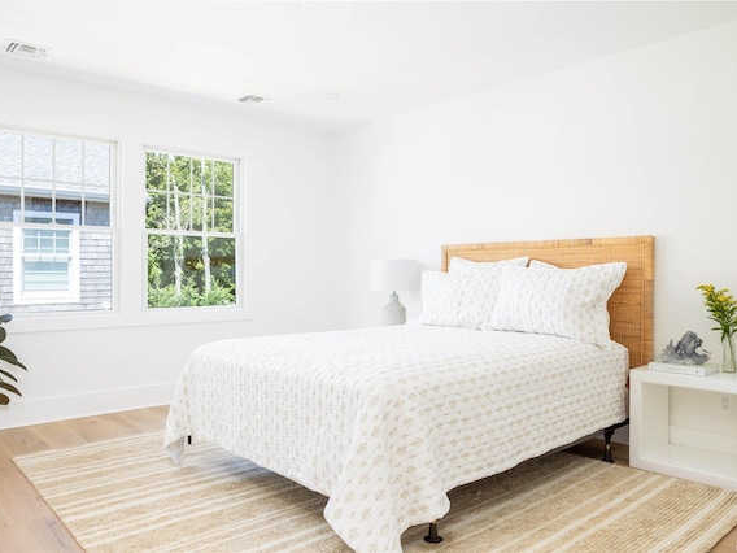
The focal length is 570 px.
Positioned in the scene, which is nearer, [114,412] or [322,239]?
[114,412]

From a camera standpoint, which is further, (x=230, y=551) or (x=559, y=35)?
(x=559, y=35)

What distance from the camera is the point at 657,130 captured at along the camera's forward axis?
3489 mm

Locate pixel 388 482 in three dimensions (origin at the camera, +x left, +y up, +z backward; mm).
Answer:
(-69, -712, -1986)

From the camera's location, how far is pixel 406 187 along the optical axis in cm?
511

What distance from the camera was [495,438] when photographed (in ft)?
7.99

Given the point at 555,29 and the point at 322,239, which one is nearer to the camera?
the point at 555,29

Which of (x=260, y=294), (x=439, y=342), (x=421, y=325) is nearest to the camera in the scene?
(x=439, y=342)

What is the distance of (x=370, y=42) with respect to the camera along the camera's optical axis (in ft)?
11.4

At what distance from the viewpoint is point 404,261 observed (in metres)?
4.78

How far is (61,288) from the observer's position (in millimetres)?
4252

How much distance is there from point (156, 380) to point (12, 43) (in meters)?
2.59

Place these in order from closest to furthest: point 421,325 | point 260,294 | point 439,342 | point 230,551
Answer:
point 230,551 < point 439,342 < point 421,325 < point 260,294

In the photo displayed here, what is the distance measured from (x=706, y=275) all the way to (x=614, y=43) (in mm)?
1495

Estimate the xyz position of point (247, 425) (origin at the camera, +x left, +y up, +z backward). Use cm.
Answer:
(57, -70, -269)

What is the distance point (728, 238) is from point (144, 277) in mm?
4064

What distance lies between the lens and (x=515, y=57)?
3733 millimetres

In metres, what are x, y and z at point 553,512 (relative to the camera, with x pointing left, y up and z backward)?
(-0.80, -1.02, -2.49)

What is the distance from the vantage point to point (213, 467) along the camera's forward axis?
10.0ft

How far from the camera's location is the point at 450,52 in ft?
12.0

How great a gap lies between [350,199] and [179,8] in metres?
2.83

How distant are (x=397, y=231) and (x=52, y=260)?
9.13 feet

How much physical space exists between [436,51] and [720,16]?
157 centimetres
